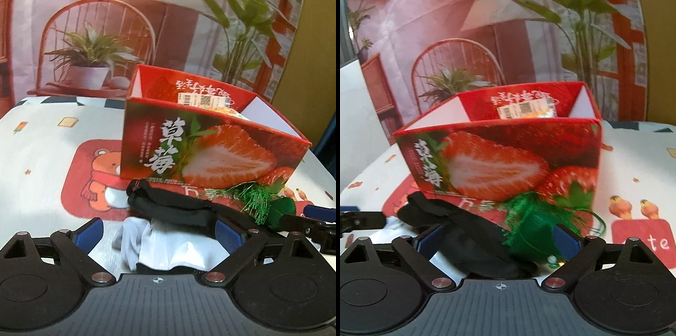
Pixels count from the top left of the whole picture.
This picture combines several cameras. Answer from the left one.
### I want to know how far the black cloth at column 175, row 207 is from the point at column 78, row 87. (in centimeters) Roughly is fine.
Roughly 59 cm.

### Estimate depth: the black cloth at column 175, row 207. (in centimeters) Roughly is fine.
I'd estimate 22 cm.

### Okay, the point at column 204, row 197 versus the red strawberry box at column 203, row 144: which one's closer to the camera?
The red strawberry box at column 203, row 144.

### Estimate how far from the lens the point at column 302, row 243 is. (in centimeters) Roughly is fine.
Depth: 7 cm.

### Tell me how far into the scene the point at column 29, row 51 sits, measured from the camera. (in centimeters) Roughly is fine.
Looks like 44 cm.

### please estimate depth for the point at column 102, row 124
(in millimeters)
It's 385 mm away.

